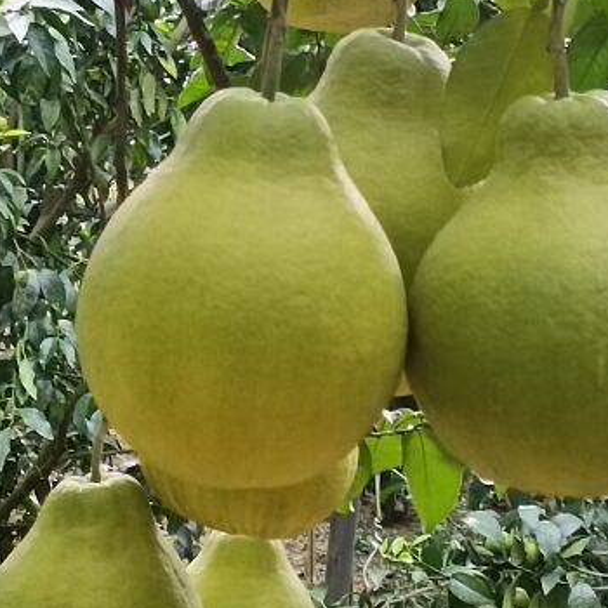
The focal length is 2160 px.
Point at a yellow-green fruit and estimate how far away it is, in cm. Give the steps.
Location: (244, 301)
Opposite edges: (226, 489), (261, 99)
Size in the image = sqrt((261 - 226)^2 + (489 - 99)^2) = 392 px
Physical size: about 17.8 cm
Depth = focal length * physical size / size in the image = 2160 * 17.8 / 392 = 98.1 cm
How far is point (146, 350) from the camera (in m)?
0.97
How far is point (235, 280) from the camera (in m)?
0.97
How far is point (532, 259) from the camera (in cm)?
100.1
